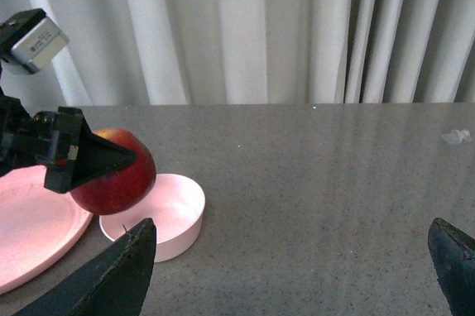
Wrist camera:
Looking down the gripper's axis, how far ahead of the tips is the plate @ (43, 222)? Give it in meters.
0.247 m

Looking down the gripper's axis, how far ahead of the tips is the apple @ (120, 189)? Give it in meters.
0.180 m

The apple @ (120, 189), relative to the gripper: left side or right side?
Left

My fingers vs the plate @ (43, 222): how far apart, left to right? Give it in meters.
Left by 0.298 m

